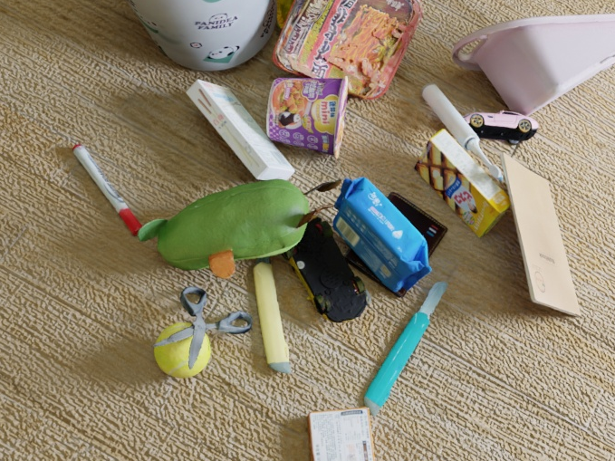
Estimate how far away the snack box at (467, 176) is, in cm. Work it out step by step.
Edges: (426, 144), (499, 218)
Physical size across the line of sight ≈ 14.2 cm
Size in the image = sqrt((499 - 426)^2 + (218 - 144)^2) = 104 px
Focal length ≈ 830 px
Distance from the camera = focal length * physical size / size in the image = 830 * 14.2 / 104 = 113.3 cm
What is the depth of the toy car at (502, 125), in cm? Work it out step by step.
Edges: (464, 117), (536, 132)
Physical size across the line of sight ≈ 10.7 cm
Size in the image = sqrt((536 - 464)^2 + (132 - 117)^2) = 74 px
Distance from the camera = focal length * physical size / size in the image = 830 * 10.7 / 74 = 120.0 cm
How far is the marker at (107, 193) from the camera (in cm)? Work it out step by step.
Edges: (74, 144), (138, 231)
Physical size across the line of sight ≈ 13.8 cm
Size in the image = sqrt((138 - 74)^2 + (231 - 144)^2) = 108 px
Distance from the camera = focal length * physical size / size in the image = 830 * 13.8 / 108 = 106.1 cm
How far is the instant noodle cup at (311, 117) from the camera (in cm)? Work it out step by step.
Edges: (266, 117), (344, 117)
Physical size across the line of sight ≈ 10.5 cm
Size in the image = 344 - 266 = 78 px
Distance from the camera = focal length * physical size / size in the image = 830 * 10.5 / 78 = 111.7 cm
